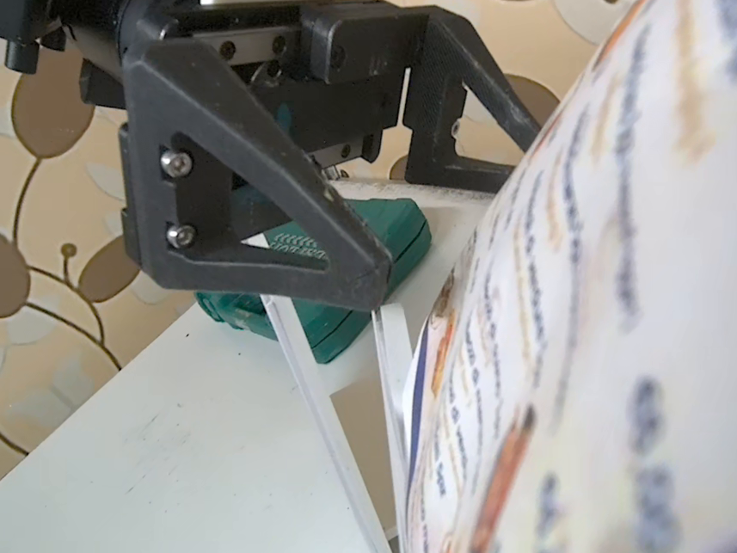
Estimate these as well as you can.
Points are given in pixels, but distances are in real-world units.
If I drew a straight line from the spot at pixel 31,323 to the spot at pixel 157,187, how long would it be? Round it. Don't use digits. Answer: sixty-nine centimetres
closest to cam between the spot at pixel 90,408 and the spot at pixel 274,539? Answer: the spot at pixel 274,539
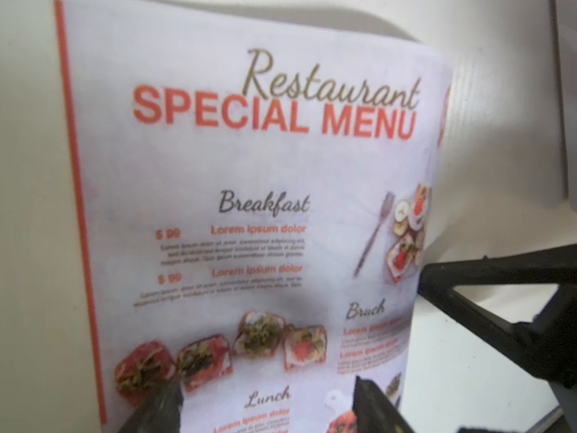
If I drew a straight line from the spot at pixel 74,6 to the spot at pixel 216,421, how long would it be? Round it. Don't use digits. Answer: twelve centimetres
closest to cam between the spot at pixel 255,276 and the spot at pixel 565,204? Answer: the spot at pixel 255,276
